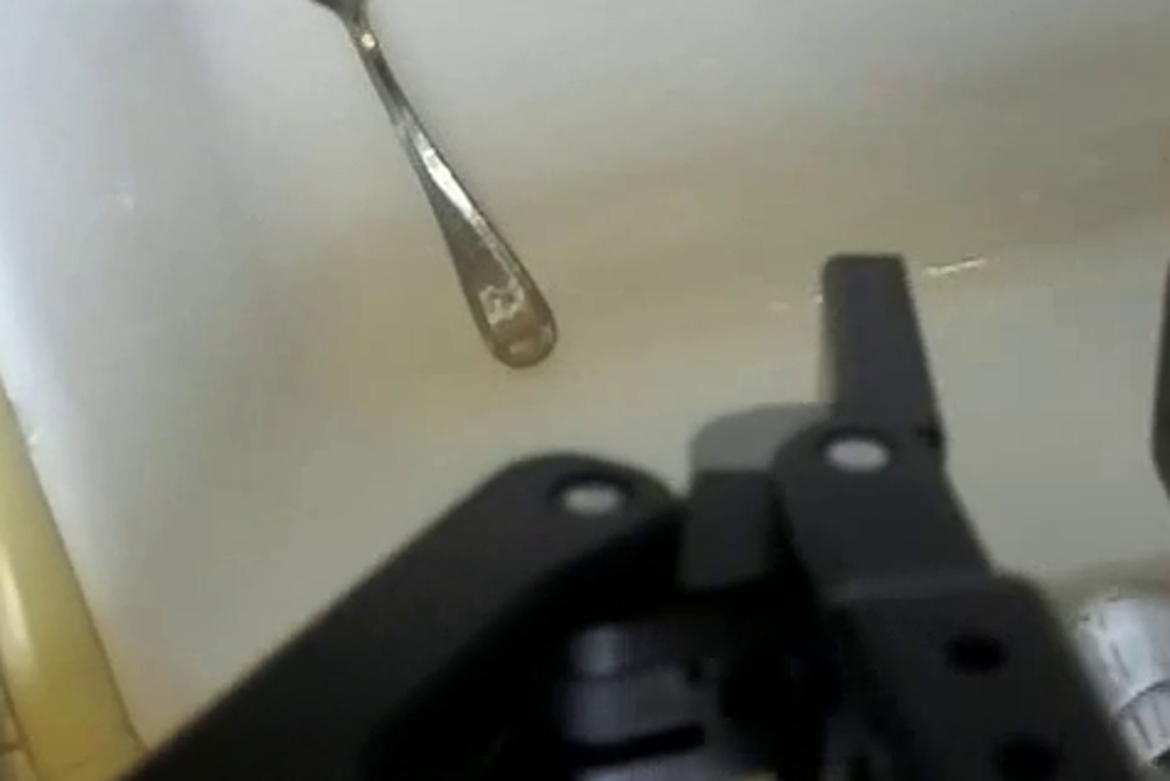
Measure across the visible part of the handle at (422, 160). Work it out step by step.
Physical size ~ 12.8 cm
Endpoints: (355, 43), (539, 363)
Size in pixels = sqrt((539 - 355)**2 + (363 - 43)**2) = 369 px
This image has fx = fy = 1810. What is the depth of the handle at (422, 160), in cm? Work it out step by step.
Distance from the camera = focal length * physical size / size in pixels = 1810 * 12.8 / 369 = 62.8 cm
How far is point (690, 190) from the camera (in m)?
0.62
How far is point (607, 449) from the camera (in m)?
0.64
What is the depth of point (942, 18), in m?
0.61
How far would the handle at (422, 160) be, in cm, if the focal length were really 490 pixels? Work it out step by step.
Distance from the camera = focal length * physical size / size in pixels = 490 * 12.8 / 369 = 17.0 cm
